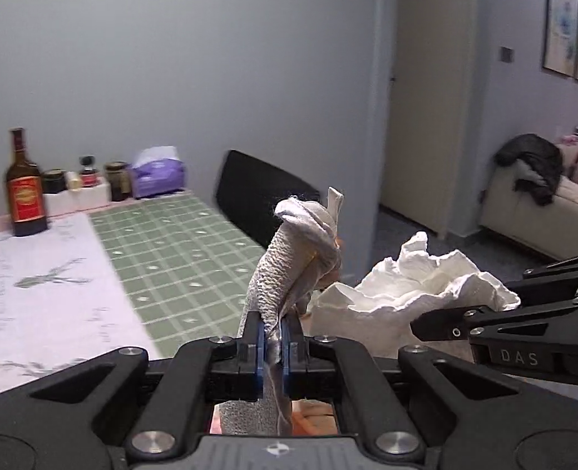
Prompt: distance the spot at pixel (445, 386) and the spot at pixel (242, 83)
Answer in metres.
Response: 1.279 m

Prompt: Please give distance of the spot at pixel (138, 147) from the spot at pixel (446, 181). Answer in metres.
Response: 2.085 m

Prompt: Say the depth of the spot at pixel (138, 147). Answer in metres.
Response: 1.120 m

Prompt: Tell me: the spot at pixel (99, 88) or the spot at pixel (446, 181), which is nearer the camera?
Response: the spot at pixel (99, 88)

Prompt: What's the straight distance from the spot at pixel (226, 76) over to the spot at pixel (416, 135) in metres?
Response: 1.878 m

Prompt: Depth reading at the spot at pixel (445, 386) in metres?
Response: 0.077 m

